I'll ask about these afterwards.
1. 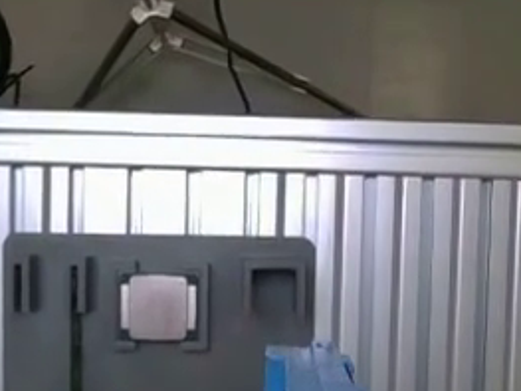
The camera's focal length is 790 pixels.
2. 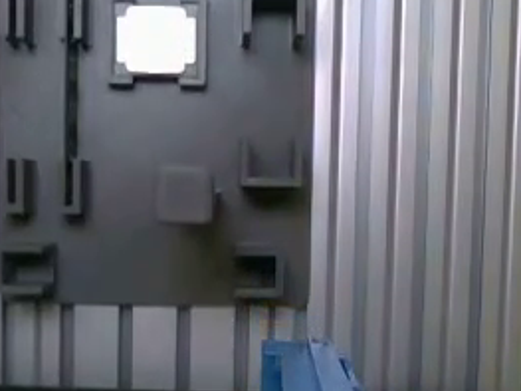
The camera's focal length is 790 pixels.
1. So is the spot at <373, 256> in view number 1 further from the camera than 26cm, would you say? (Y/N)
Y
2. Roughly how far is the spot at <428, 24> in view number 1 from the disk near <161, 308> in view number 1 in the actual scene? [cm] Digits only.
98.9
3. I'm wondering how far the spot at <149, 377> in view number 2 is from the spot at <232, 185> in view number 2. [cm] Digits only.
14.0
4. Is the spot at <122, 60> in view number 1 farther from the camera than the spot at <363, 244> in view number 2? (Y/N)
Y
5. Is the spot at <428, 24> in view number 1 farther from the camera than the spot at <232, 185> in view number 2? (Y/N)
Y
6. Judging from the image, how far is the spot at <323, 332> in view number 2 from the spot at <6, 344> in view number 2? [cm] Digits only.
21.2
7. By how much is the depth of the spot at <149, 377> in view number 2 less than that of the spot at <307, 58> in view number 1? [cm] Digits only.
82.4
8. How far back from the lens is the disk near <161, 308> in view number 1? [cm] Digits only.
50.6
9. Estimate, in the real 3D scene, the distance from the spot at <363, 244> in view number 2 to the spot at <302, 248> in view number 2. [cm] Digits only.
4.2
